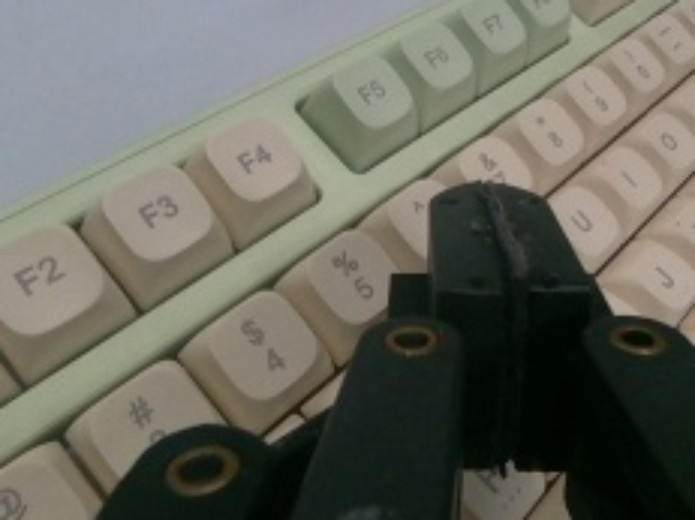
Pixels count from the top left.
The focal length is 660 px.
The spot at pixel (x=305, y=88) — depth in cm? About 13.1cm.
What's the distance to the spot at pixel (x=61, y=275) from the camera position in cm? About 9.8cm.
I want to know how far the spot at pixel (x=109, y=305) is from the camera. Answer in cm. About 10.1cm.
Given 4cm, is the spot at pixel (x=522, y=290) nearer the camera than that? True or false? False.
